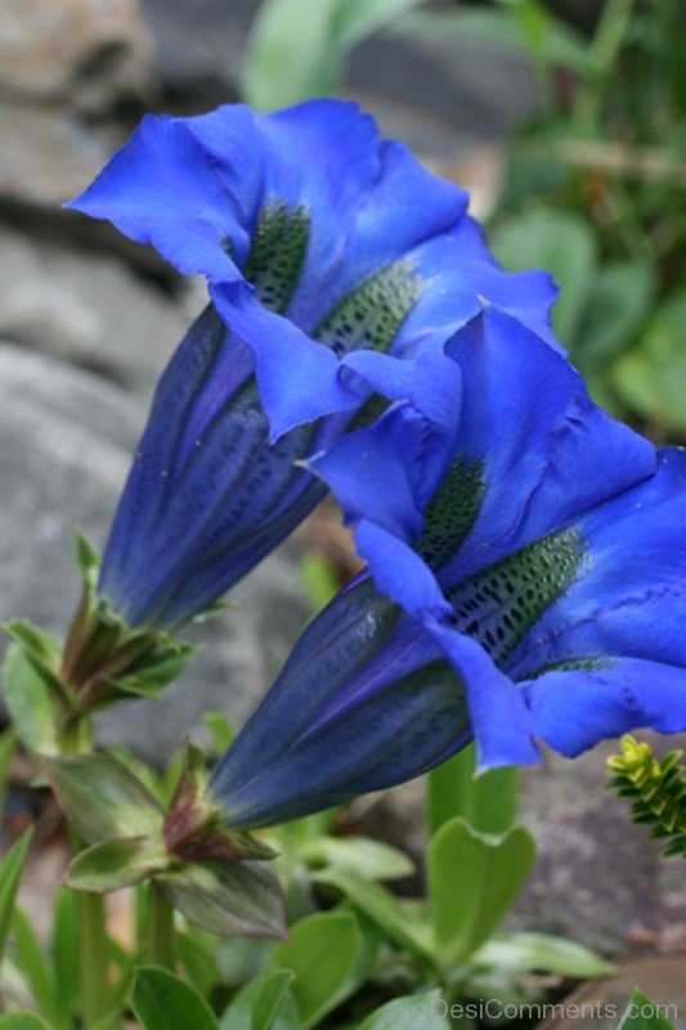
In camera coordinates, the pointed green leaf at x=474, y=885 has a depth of twenty-six centimetres.
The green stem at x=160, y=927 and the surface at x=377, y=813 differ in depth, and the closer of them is the green stem at x=160, y=927.
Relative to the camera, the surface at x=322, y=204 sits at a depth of twenty-four centimetres.
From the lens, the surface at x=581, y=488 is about twenty-one centimetres away.
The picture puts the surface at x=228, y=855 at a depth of twenty-three centimetres.
